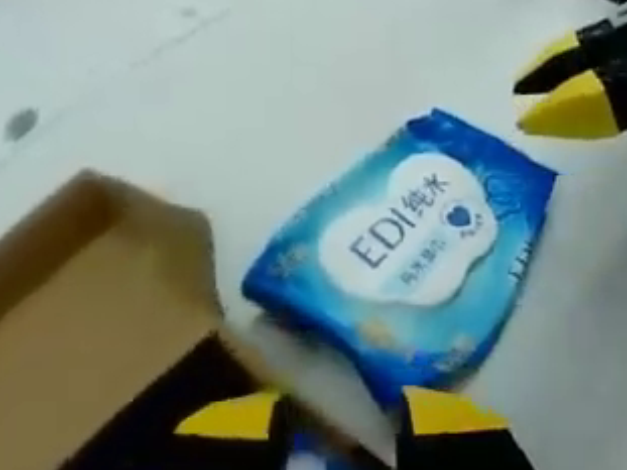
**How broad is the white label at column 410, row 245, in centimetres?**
Something like 6.1 cm.

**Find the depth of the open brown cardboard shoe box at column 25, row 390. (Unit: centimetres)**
It's about 16.8 cm away.

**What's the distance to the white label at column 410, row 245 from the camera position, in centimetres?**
It's about 22.0 cm away.

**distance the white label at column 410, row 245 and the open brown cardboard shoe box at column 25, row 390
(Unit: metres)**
I get 0.229 m.

